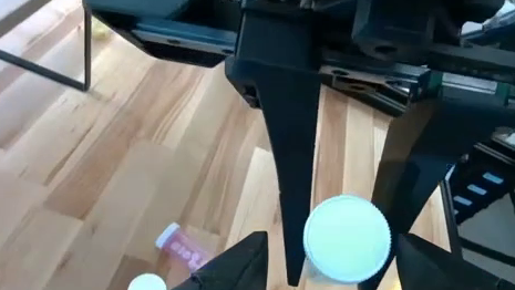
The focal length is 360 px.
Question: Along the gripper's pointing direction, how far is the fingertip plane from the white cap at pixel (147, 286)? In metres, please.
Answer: 0.128 m

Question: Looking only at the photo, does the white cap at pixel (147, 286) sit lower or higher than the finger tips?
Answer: lower

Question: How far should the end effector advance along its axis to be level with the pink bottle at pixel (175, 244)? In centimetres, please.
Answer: 20.8 cm

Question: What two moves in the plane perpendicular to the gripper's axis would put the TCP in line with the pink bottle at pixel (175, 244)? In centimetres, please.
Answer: left by 13.7 cm, down by 11.3 cm

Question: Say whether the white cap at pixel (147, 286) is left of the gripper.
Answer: yep

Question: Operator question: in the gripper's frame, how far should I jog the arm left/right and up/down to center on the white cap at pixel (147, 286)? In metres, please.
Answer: left by 0.129 m, down by 0.105 m

